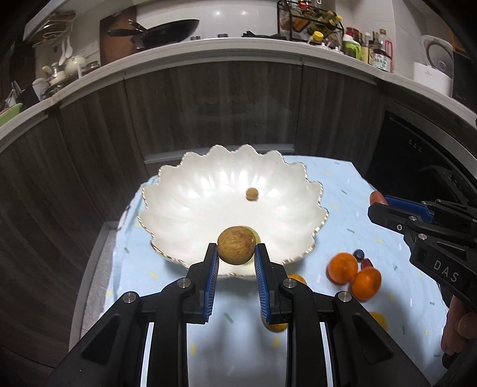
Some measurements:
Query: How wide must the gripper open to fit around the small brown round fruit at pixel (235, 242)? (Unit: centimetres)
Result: 2.4
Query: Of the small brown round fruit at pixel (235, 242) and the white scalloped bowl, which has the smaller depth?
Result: small brown round fruit
